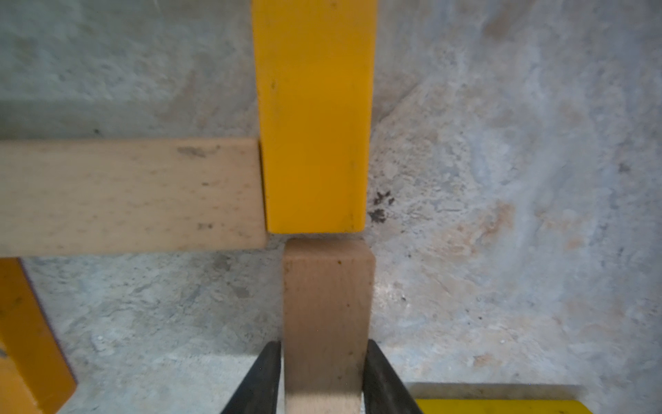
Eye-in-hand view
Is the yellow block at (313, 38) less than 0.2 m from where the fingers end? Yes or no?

yes

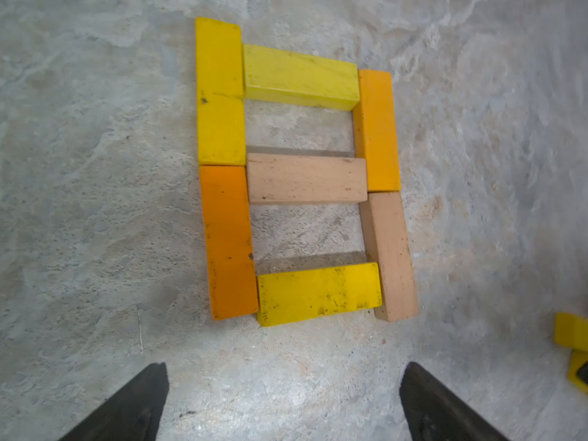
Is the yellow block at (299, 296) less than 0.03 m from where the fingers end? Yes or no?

no

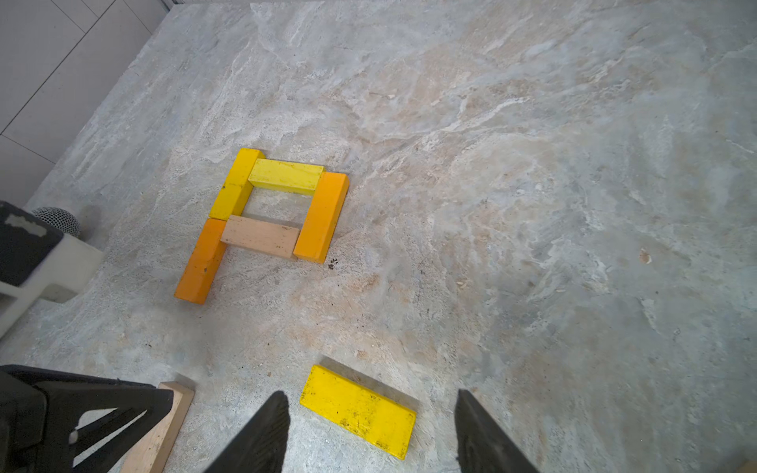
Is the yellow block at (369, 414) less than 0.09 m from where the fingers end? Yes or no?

no

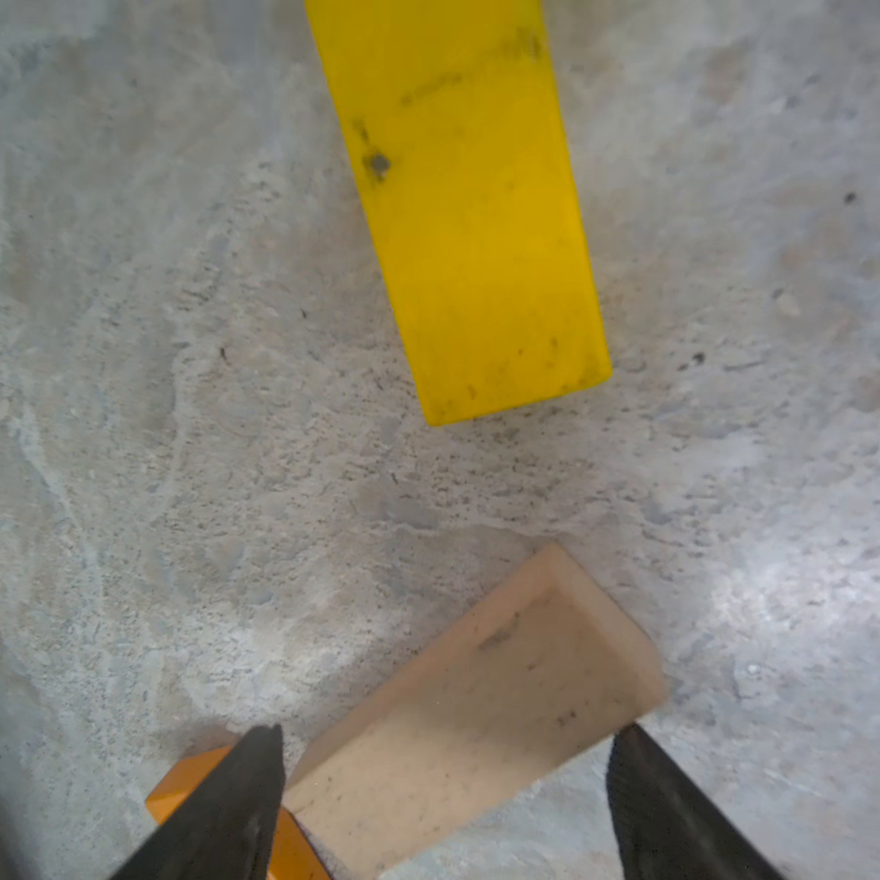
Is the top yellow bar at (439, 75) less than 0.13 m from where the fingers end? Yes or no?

yes

